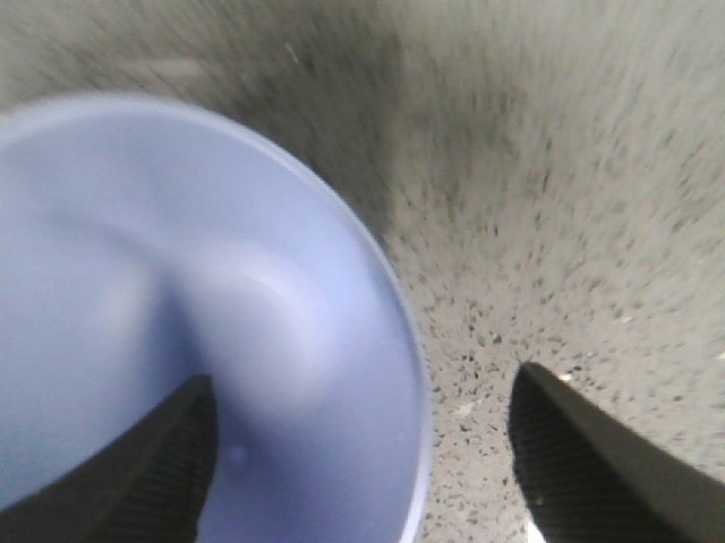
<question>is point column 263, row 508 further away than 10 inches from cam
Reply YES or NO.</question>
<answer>NO</answer>
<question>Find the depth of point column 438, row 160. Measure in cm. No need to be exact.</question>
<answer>20 centimeters</answer>
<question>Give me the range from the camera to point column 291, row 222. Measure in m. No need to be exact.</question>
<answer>0.16 meters</answer>
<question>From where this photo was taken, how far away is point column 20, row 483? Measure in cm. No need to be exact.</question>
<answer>17 centimeters</answer>
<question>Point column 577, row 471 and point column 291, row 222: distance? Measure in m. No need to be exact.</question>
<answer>0.10 meters</answer>
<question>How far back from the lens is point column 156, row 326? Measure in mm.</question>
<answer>198 millimeters</answer>
